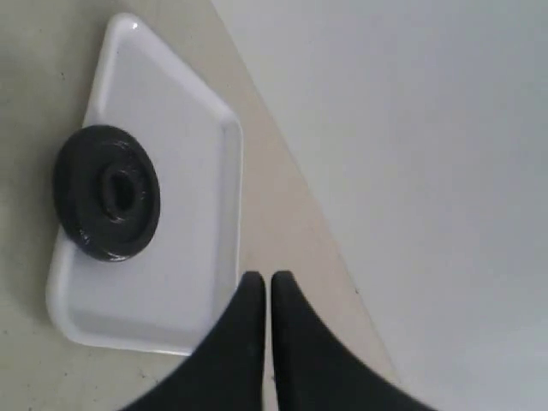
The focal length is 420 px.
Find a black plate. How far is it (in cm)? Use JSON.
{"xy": [107, 193], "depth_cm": 27.4}
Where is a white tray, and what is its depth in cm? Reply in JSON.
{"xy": [187, 171], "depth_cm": 40.1}
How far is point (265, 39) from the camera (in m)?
0.540
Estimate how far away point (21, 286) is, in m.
0.238
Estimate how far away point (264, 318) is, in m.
0.093
